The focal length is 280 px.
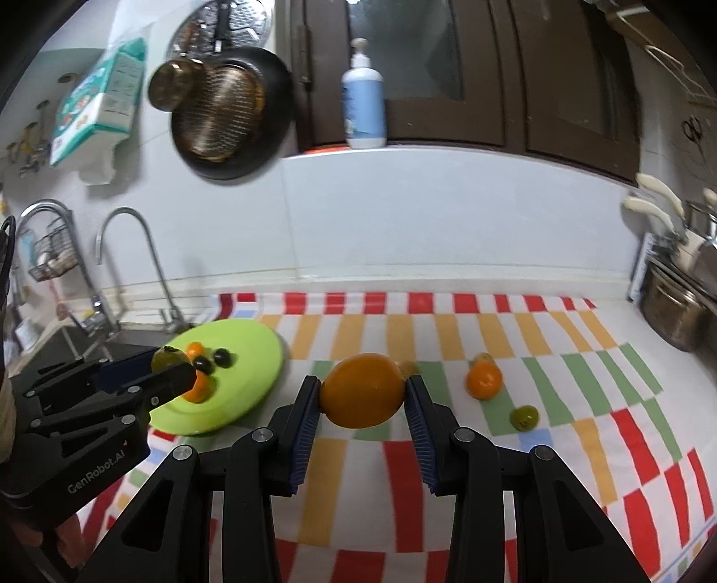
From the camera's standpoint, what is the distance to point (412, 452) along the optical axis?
0.23 metres

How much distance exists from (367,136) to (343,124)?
76 mm

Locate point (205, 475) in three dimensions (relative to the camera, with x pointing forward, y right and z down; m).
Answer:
(0.058, -0.044, 0.046)

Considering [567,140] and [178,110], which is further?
[567,140]

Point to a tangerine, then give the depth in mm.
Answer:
(484, 380), 260 mm

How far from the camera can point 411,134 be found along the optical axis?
1.273 ft

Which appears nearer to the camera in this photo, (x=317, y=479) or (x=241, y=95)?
(x=317, y=479)

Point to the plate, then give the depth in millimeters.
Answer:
(251, 354), 349 millimeters

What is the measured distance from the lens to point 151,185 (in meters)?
0.37

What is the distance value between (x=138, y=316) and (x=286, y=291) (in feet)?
1.30

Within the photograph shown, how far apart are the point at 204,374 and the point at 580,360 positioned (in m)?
0.50

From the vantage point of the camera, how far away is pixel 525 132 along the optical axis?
1.168ft

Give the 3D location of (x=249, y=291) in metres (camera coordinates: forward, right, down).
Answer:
(0.465, -0.203, -0.031)

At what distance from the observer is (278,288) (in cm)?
45.9

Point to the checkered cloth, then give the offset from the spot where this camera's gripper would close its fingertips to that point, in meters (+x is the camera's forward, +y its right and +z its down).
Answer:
(448, 332), offset (0.252, 0.121, -0.003)

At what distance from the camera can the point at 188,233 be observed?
429mm

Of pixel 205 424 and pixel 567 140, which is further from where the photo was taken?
pixel 567 140

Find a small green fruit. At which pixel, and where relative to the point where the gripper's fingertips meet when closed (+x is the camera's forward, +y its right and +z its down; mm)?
[524, 417], offset (93, 157, 70)

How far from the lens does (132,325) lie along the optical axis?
46.8 centimetres

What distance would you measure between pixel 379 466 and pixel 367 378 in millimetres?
159

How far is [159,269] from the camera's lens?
1.193 feet
